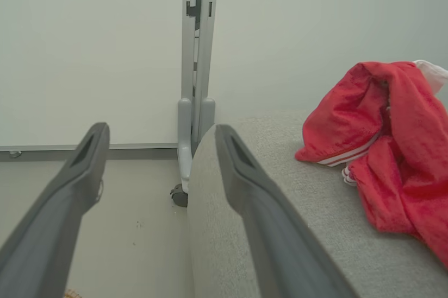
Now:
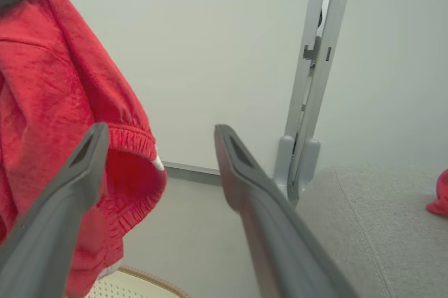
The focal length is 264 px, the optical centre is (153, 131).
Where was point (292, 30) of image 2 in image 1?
out of view
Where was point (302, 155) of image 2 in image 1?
[200, 116]
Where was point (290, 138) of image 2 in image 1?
[187, 101]
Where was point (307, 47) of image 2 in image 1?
[189, 3]
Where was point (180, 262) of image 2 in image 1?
[90, 249]
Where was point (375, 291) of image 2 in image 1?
[248, 256]
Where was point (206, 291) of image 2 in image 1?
[118, 272]
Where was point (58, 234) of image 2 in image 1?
on the gripper
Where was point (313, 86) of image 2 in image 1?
[201, 43]
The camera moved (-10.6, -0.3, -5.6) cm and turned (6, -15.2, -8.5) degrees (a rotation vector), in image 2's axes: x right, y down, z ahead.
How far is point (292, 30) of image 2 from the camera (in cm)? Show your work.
Match in image 1: out of view, so can't triangulate
Depth ≈ 71.0 cm
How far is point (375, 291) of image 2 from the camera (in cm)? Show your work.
Match in image 1: (248, 256)
Lens distortion: too large to triangulate
Depth ≈ 28.5 cm
